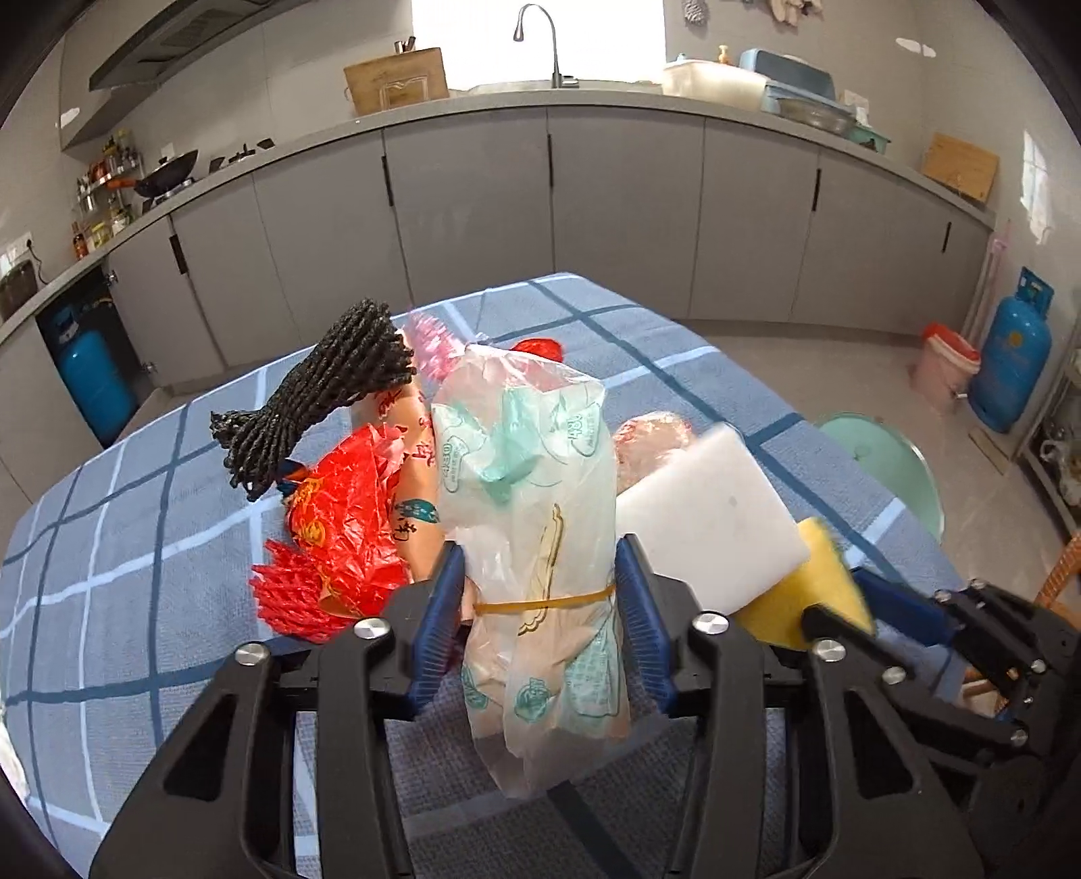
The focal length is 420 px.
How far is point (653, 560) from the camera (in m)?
0.122
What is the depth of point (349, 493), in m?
0.127
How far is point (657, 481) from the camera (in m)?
0.123
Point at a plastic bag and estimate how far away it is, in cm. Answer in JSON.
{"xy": [527, 462], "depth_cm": 11.2}
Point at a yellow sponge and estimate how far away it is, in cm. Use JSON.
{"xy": [819, 581], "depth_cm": 11.7}
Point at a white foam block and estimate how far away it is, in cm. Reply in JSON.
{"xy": [711, 523], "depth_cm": 12.0}
